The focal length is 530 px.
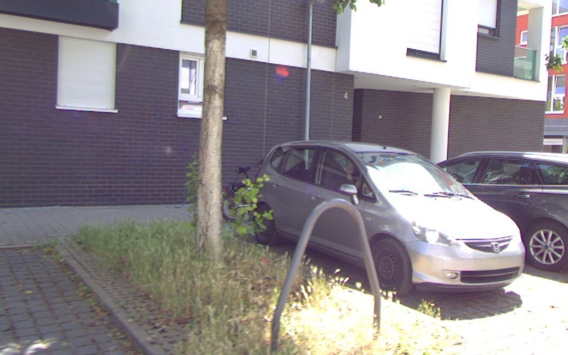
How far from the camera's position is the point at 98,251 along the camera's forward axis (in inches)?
243

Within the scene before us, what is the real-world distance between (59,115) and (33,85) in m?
0.67

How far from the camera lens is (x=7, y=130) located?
900 centimetres

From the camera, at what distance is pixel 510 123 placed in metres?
17.6

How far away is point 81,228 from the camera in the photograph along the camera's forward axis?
22.6 feet

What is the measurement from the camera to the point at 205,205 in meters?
5.45

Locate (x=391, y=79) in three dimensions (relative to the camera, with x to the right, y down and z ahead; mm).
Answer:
(2908, -2562, 14706)

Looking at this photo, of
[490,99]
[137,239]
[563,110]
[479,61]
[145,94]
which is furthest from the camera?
[563,110]

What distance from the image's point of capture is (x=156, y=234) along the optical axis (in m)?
6.05

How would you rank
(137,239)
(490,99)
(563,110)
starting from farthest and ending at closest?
(563,110), (490,99), (137,239)

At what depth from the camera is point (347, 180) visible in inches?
280

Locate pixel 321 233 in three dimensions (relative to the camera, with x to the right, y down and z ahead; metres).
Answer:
(0.44, 0.65, 6.48)

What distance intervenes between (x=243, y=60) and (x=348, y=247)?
662 cm

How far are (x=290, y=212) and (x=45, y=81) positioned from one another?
5.33 meters

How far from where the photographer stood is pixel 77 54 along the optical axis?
9629mm

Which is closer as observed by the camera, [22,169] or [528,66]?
[22,169]

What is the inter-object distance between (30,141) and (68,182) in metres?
0.97

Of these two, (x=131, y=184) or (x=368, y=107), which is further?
(x=368, y=107)

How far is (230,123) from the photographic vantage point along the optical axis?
37.6 ft

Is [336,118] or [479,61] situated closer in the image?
[336,118]

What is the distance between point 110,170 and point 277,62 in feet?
14.6

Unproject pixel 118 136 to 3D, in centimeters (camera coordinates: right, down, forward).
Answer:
(-319, -75, 1013)

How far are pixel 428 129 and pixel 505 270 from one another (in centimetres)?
1024
